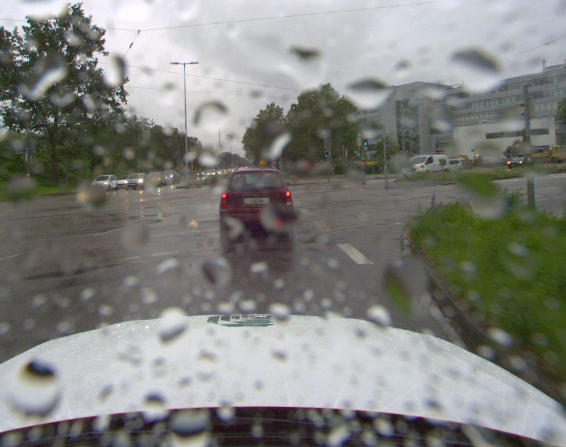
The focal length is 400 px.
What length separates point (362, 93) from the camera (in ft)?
87.1

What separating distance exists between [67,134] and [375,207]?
35661 millimetres

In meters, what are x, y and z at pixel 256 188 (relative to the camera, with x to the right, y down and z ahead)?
(-0.58, -0.72, 8.29)

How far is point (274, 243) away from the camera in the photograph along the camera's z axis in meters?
8.28

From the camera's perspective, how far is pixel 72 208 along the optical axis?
1627cm

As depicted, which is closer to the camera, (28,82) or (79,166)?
(28,82)

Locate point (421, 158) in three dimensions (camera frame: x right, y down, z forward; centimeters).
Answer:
(1192, -578, 3651)

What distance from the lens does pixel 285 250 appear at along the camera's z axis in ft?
27.3

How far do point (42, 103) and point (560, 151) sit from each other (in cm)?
8589

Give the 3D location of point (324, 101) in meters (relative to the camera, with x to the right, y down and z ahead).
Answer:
(6.80, -20.32, 67.22)

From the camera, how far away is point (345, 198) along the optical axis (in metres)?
17.0

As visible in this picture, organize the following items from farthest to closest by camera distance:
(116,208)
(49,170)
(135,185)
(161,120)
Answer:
(49,170) > (135,185) > (161,120) > (116,208)

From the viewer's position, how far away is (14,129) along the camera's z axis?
4517cm

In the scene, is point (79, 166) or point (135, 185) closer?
point (135, 185)

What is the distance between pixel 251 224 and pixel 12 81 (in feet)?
136

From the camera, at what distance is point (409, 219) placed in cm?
799

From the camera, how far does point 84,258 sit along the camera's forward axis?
6.96 meters

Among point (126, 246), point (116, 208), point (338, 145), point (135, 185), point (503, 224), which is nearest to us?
point (503, 224)

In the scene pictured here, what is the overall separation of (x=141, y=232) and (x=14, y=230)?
4033 millimetres

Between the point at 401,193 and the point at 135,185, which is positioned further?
the point at 135,185

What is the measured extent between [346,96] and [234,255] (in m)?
64.2

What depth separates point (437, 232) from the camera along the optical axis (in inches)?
282

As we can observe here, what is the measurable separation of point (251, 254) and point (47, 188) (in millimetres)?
36061
